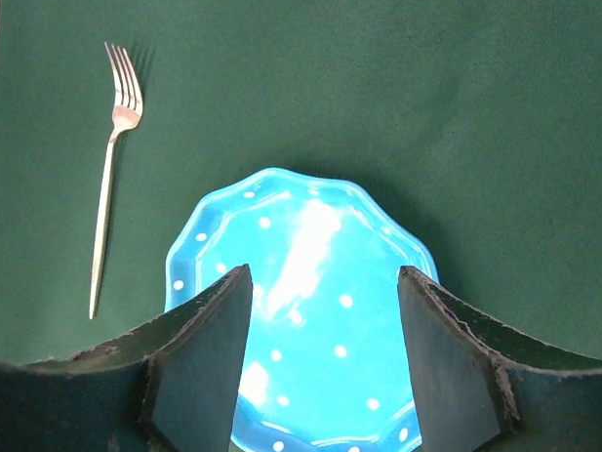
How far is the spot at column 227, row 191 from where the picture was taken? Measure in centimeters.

~26.1 cm.

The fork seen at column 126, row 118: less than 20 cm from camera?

No.

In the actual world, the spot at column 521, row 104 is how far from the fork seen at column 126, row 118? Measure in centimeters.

~26.1 cm.

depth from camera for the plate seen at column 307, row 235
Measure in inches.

~10.1 in.

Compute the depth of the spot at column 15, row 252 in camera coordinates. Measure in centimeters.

~39.6 cm.

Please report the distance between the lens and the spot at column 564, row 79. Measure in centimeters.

~19.0 cm.

